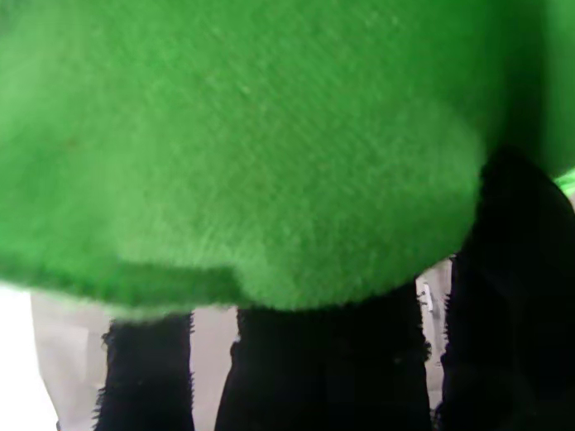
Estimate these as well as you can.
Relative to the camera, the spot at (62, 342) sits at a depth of 54 cm.
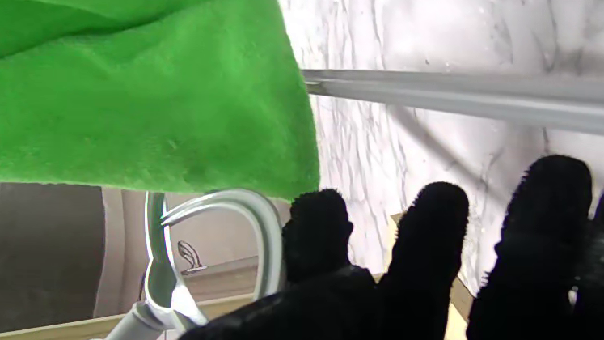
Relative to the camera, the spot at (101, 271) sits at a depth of 68 cm.
